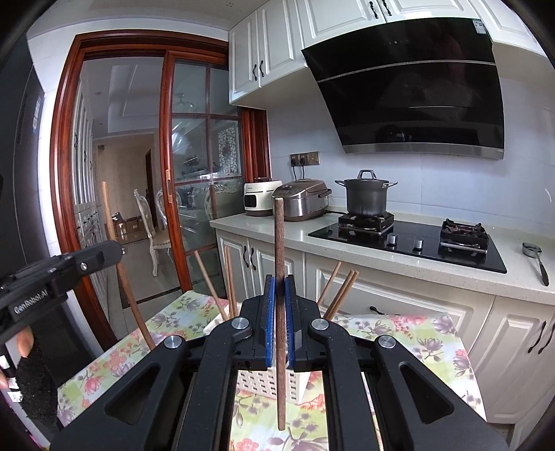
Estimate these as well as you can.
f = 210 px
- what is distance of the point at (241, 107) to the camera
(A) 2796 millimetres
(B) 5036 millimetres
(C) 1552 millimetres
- (C)
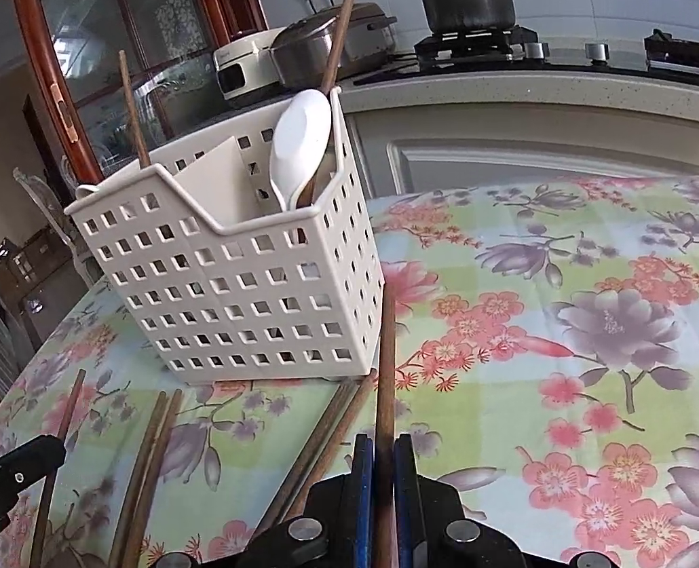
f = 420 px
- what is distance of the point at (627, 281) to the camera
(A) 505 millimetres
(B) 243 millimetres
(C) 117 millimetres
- (B)
